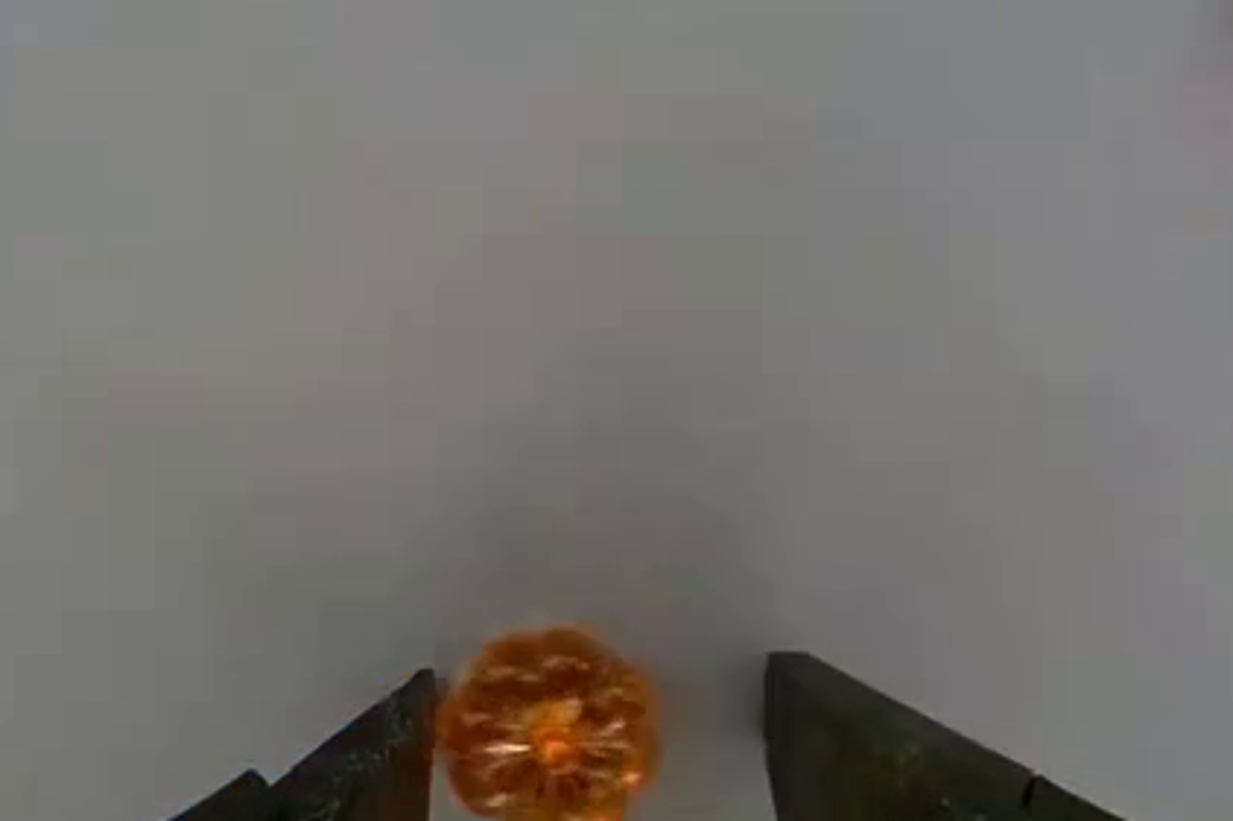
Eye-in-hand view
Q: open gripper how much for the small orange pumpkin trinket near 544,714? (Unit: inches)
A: 0.9
